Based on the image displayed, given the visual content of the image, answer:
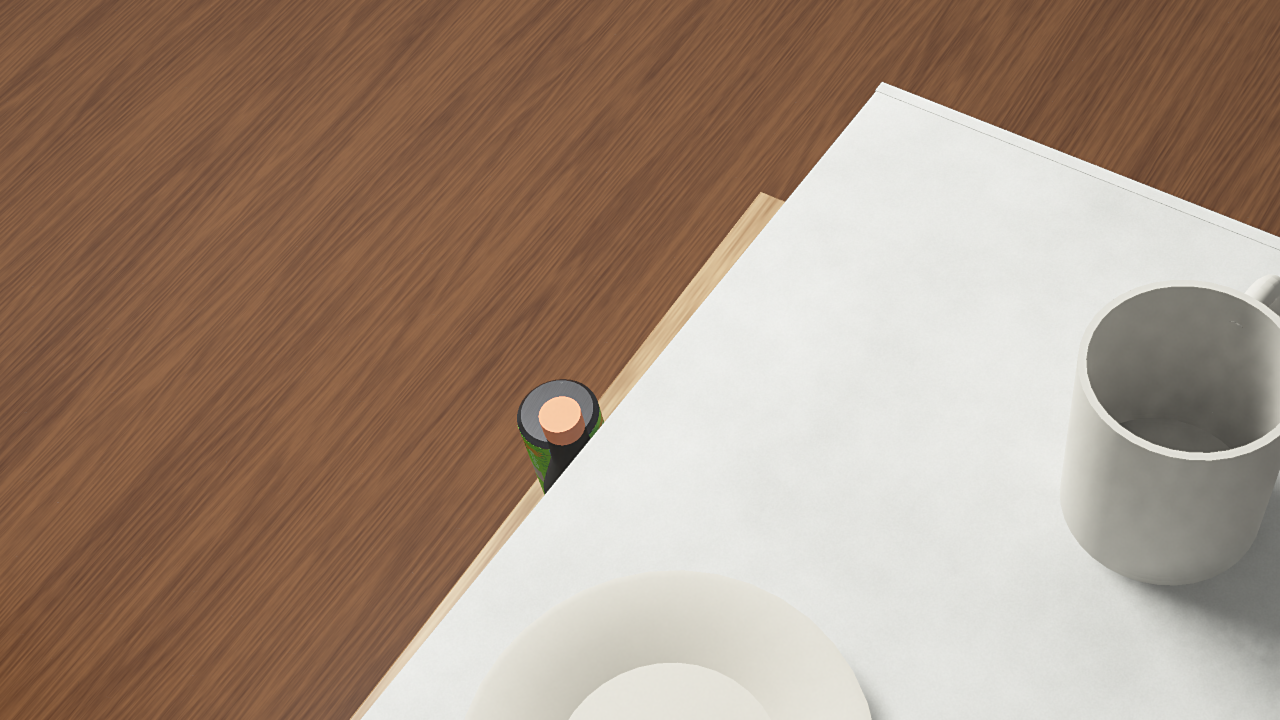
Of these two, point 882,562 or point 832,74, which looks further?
point 832,74

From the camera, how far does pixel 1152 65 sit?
7.997 feet

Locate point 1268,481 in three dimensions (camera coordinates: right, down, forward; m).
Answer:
(0.227, 0.044, 0.570)

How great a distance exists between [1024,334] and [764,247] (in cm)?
12.8

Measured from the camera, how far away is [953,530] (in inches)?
25.28

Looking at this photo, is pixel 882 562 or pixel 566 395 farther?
pixel 566 395

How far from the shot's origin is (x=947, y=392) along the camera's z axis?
680 mm

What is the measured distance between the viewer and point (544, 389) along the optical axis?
1.256 meters

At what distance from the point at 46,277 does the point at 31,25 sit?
24.79 inches

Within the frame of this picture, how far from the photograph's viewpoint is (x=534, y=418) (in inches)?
48.86

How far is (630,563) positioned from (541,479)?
24.97 inches

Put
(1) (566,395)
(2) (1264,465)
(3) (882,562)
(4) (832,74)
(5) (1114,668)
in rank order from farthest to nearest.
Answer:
(4) (832,74)
(1) (566,395)
(3) (882,562)
(5) (1114,668)
(2) (1264,465)

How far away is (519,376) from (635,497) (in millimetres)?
1610

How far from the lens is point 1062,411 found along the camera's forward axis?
0.667 meters

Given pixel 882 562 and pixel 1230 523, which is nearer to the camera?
pixel 1230 523

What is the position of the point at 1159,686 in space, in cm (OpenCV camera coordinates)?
(19.5, 12.3, 59.2)

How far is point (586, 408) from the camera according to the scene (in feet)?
4.066

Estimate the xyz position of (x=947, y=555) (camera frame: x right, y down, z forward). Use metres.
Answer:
(0.124, 0.079, 0.636)

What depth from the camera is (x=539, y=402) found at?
4.098 feet

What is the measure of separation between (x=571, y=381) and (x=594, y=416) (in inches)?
1.54

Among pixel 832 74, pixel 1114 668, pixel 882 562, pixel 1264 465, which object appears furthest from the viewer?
pixel 832 74

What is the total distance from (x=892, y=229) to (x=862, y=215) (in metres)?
0.017

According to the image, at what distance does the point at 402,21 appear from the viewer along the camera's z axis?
2751 millimetres
